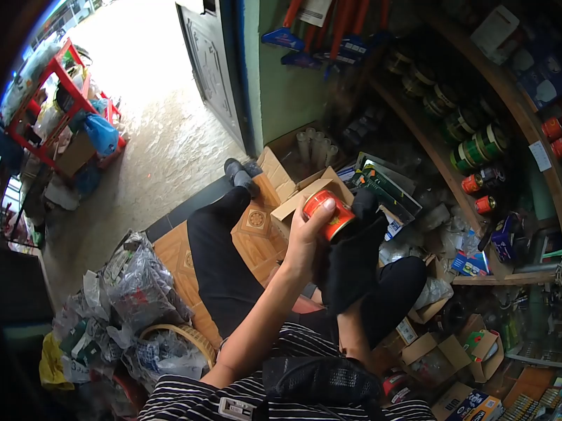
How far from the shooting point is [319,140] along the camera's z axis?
0.940 meters

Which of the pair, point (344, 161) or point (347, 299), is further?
point (344, 161)

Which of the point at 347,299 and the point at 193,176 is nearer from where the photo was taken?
the point at 347,299

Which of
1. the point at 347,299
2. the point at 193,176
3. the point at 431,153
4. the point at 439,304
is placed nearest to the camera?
the point at 347,299

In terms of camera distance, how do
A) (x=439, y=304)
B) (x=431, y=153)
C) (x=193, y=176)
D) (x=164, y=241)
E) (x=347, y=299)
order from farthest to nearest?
(x=193, y=176) → (x=164, y=241) → (x=439, y=304) → (x=431, y=153) → (x=347, y=299)

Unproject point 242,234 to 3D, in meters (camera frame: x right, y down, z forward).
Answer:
(-0.189, 0.119, 1.052)

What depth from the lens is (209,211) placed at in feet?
2.059

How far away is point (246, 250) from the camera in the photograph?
40.44 inches

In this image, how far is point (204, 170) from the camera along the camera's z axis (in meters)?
1.187

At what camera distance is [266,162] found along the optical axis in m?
0.947

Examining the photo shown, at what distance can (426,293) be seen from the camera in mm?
830

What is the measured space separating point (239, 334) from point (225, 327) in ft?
0.590

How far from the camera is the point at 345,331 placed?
0.321m

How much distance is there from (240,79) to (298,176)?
0.638 meters

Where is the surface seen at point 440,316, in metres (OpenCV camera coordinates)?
(0.796, 0.550, 0.779)

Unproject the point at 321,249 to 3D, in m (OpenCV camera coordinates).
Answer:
(0.060, 0.059, 0.319)

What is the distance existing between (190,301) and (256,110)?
937mm

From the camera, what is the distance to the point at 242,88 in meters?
0.669

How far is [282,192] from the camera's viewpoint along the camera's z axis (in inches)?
36.93

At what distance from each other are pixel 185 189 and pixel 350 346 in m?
1.120

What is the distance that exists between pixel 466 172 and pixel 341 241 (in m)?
0.609

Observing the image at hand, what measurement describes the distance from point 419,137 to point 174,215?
1175mm

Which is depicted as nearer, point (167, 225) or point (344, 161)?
point (344, 161)
